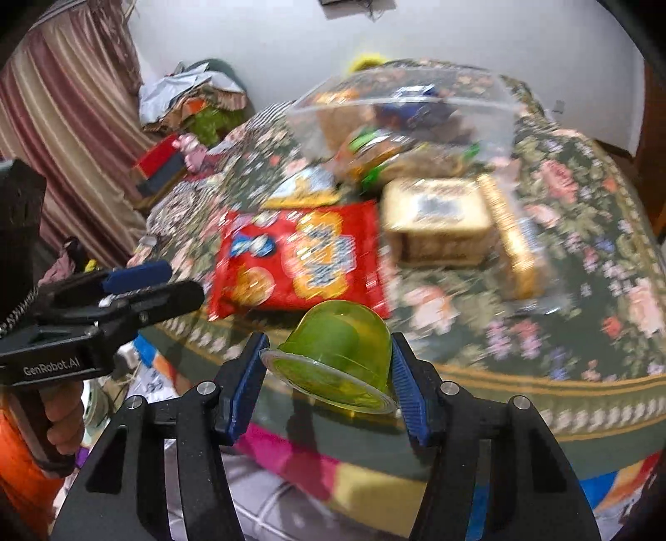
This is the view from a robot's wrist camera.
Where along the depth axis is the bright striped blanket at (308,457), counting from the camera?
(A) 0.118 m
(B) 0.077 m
(A) 0.118 m
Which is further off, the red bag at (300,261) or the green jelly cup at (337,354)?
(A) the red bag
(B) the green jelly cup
(A) the red bag
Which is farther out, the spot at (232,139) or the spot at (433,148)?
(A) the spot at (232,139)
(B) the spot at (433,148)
(A) the spot at (232,139)
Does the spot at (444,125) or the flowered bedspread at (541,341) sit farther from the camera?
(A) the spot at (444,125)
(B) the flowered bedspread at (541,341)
(A) the spot at (444,125)
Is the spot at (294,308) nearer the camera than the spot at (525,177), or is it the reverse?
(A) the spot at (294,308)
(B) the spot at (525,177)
(A) the spot at (294,308)
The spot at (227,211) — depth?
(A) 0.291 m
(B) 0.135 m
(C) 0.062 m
(A) 0.291 m
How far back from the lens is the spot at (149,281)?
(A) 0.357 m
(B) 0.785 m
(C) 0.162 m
(C) 0.162 m
